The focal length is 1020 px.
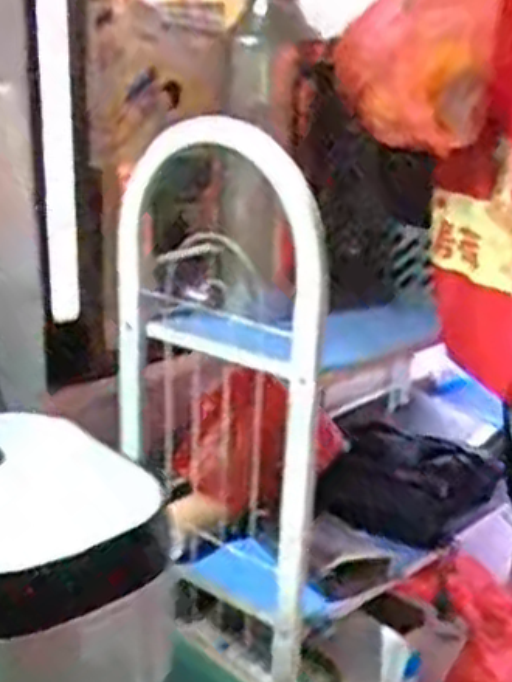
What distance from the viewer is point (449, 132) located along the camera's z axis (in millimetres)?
1131

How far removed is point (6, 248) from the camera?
1218 millimetres

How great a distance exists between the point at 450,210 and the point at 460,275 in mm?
104

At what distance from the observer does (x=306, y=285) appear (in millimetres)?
1060

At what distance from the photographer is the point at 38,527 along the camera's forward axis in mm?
1151

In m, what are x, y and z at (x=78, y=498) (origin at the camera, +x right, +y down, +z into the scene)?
(-0.207, 0.184, 1.170)

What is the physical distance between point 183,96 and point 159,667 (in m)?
0.745

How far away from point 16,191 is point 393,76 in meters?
0.443

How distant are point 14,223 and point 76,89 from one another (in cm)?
22.7

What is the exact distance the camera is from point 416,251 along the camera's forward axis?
4.384ft

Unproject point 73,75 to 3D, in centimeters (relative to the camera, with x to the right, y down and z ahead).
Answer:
(-23.6, -33.8, 134.4)

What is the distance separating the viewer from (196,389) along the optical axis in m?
1.303

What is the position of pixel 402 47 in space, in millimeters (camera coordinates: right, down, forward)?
(149, -303, 1137)

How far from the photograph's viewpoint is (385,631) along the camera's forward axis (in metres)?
1.348

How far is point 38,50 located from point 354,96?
1.269 feet

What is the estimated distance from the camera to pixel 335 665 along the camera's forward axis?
1318 millimetres

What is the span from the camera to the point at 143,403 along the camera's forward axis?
1.331m

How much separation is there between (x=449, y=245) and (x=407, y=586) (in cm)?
45.8
